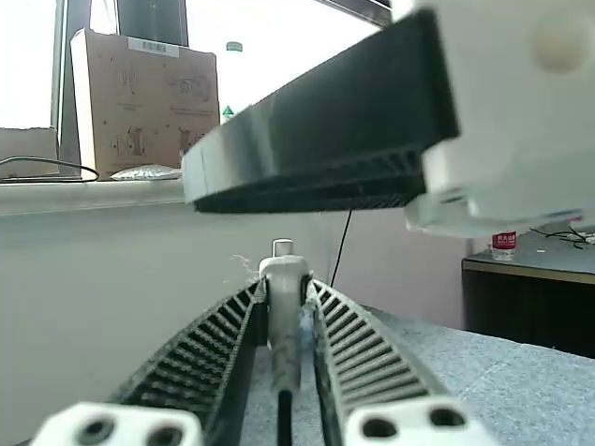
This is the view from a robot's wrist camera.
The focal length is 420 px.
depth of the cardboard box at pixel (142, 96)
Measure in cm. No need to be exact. 56 centimetres
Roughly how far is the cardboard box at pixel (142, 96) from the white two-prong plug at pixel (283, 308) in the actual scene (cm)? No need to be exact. 52 centimetres
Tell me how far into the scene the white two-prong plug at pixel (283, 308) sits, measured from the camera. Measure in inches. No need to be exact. 5 inches
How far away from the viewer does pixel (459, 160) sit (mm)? 81 millimetres
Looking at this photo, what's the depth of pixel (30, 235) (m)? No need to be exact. 0.43 metres
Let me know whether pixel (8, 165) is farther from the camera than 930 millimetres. no
